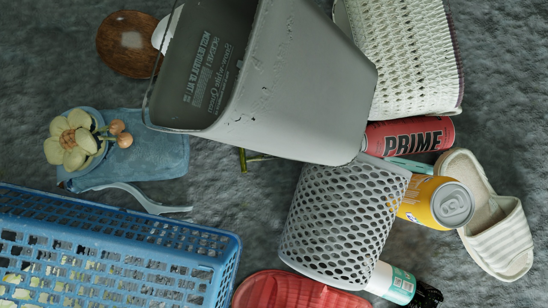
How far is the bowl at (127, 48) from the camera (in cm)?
61.0
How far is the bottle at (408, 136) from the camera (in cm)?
65.2
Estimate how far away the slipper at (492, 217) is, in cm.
67.3
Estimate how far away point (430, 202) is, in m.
0.58
